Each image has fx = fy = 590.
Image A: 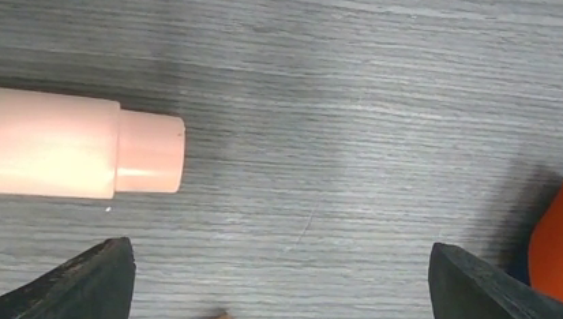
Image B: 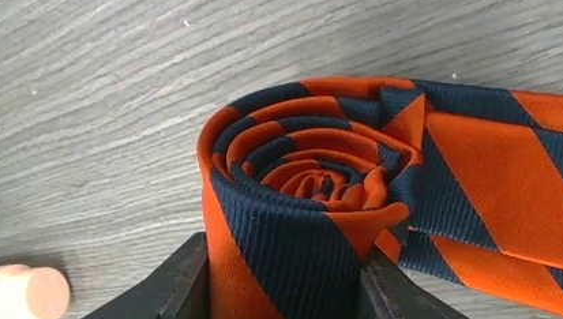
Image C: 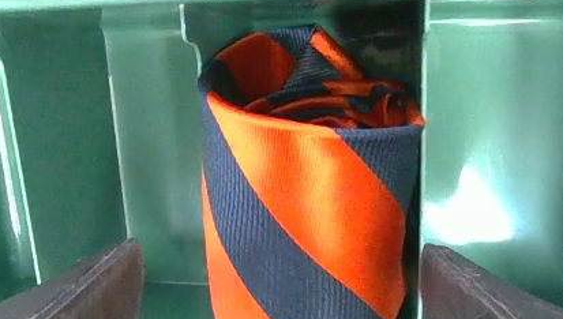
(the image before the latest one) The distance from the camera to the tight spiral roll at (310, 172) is 0.15 metres.
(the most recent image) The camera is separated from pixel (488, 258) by 0.23 metres.
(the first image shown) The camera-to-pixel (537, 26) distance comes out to 0.23 metres.
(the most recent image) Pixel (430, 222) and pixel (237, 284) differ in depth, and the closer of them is pixel (237, 284).
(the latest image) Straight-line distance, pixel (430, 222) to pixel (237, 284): 0.10 metres.
